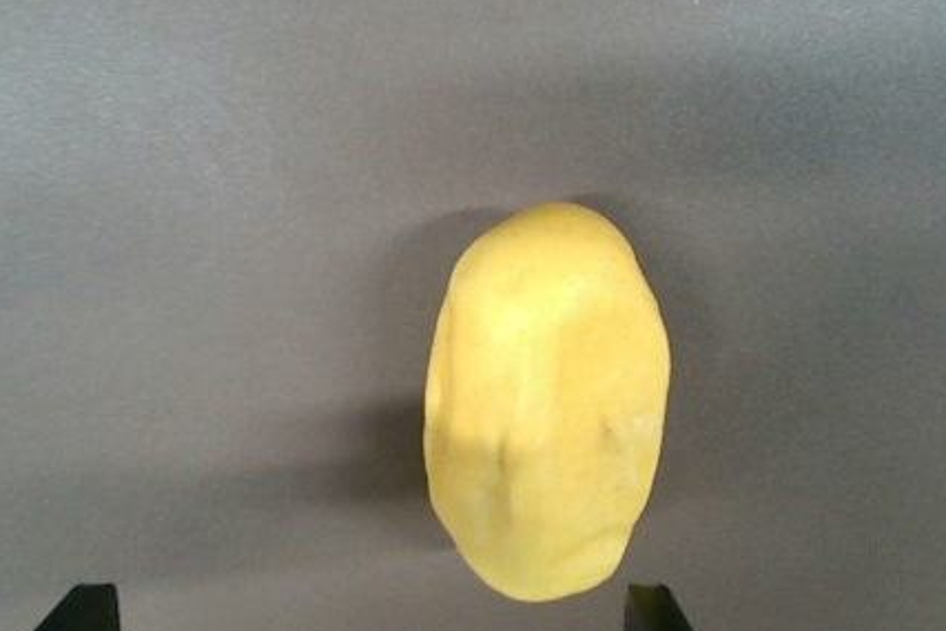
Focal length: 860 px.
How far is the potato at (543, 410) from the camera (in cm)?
18.8
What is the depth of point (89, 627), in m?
0.139
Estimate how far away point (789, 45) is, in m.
0.202
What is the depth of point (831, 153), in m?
0.207
